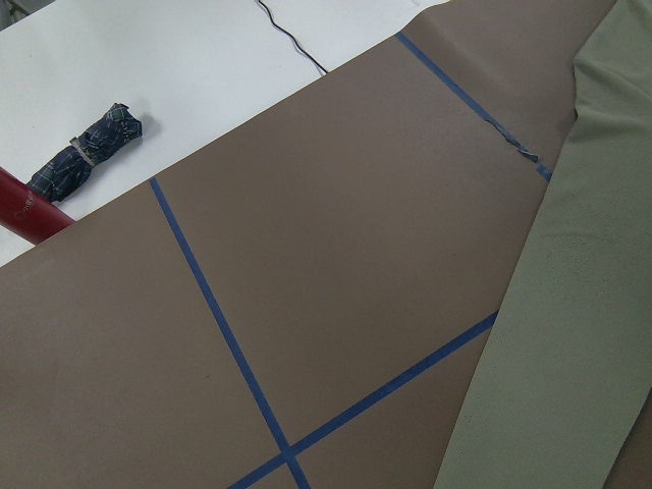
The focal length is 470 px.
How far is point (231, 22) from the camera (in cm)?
90.1
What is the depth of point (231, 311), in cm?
53.8
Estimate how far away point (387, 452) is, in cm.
44.9
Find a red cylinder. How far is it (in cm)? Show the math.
Location: (28, 214)
Edge pixels: (11, 230), (37, 194)
Apparent size = sqrt((37 - 11)^2 + (230 - 194)^2) = 44 px
Physical size: about 6.1 cm
Depth = focal length * physical size / apparent size = 470 * 6.1 / 44 = 65.2 cm
